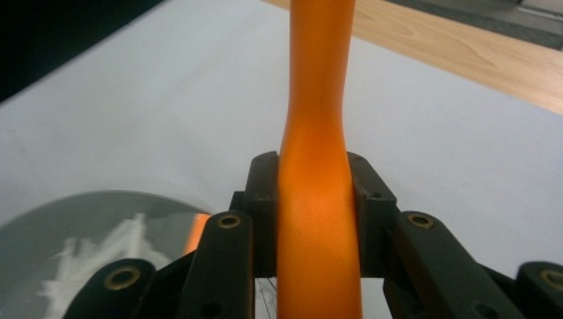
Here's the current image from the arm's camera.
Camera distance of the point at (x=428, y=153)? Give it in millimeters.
207 millimeters from the camera.
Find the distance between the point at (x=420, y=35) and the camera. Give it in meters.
The depth is 0.305 meters.
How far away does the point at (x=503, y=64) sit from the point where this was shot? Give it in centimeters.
That's 26.6 centimeters.
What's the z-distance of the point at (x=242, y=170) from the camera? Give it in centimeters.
22.0 centimeters from the camera.
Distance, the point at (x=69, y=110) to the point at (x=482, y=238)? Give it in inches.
approx 14.3 inches
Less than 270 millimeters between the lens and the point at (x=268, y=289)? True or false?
true
